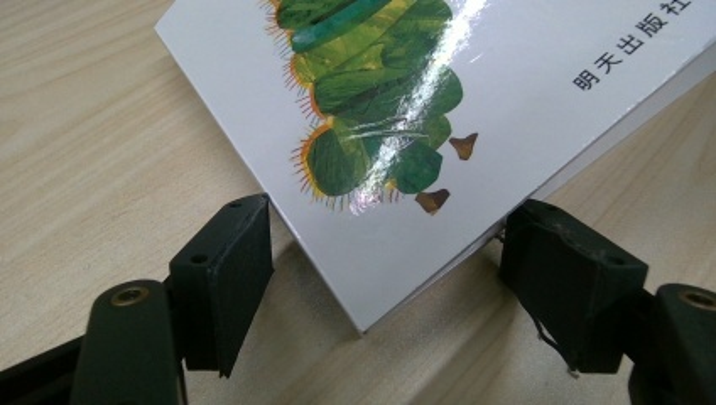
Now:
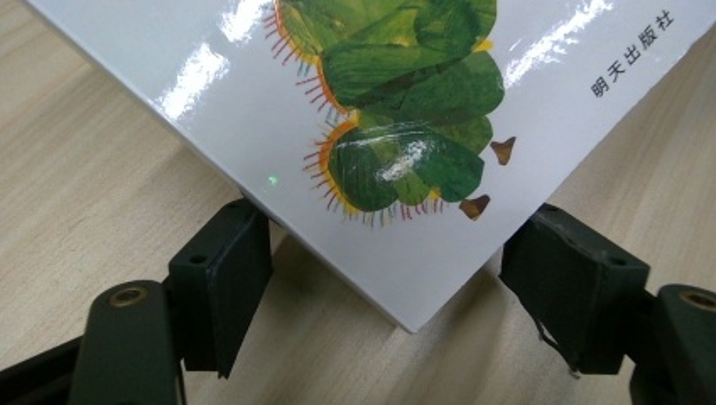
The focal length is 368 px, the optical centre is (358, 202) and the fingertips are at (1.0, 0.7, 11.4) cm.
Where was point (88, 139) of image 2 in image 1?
[149, 139]
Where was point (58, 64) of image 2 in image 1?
[141, 71]
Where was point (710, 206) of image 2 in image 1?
out of view
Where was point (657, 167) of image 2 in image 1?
out of view
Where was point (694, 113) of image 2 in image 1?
out of view
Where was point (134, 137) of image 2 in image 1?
[189, 143]
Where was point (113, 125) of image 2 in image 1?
[174, 130]
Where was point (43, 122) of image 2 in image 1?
[116, 119]
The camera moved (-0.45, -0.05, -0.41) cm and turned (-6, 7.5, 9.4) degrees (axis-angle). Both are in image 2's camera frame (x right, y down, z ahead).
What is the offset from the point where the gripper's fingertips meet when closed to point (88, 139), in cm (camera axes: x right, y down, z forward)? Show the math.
Match in image 1: (149, 139)
Lens distortion: small
Without the rotation = (149, 139) rotated by (6, -7.5, -9.4) degrees = (63, 134)
Disparity in x = 63 - 88 = -25 px
Pixels from centre = 63 - 358 = -295 px
Depth = (focal length · move right - pixels from centre · move ahead) / disparity = (368 · (-0.45) - (-295) · (-0.41)) / (-25) = (-165.6 - 120.95) / (-25) = -286.55 / (-25) = 11.5 cm
Right of the camera = (x - centre x) · depth / focal length = (88 - 358) · 11.5 / 368 = -8.4 cm
Down from the camera = (y - centre y) · depth / focal length = (139 - 202) · 11.5 / 368 = -2.0 cm
Offset = (right, down, depth) - fingertips = (-8.4, -2.0, 11.5) - (1.0, 0.7, 11.4) = (-9.4, -2.7, 0.1) cm
Between the fingers? no
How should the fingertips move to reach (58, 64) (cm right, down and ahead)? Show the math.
Match in image 1: (141, 71)
Lens distortion: small
Without the rotation = (141, 71) rotated by (6, -7.5, -9.4) degrees = (34, 58)
Disparity in x = 34 - 58 = -24 px
Pixels from centre = 34 - 358 = -324 px
Depth = (focal length · move right - pixels from centre · move ahead) / disparity = (368 · (-0.45) - (-324) · (-0.41)) / (-24) = (-165.6 - 132.84) / (-24) = -298.44 / (-24) = 12.4 cm
Right of the camera = (x - centre x) · depth / focal length = (58 - 358) · 12.4 / 368 = -10.1 cm
Down from the camera = (y - centre y) · depth / focal length = (64 - 202) · 12.4 / 368 = -4.7 cm
Offset = (right, down, depth) - fingertips = (-10.1, -4.7, 12.4) - (1.0, 0.7, 11.4) = (-11.1, -5.4, 1.0) cm
Between the fingers? no
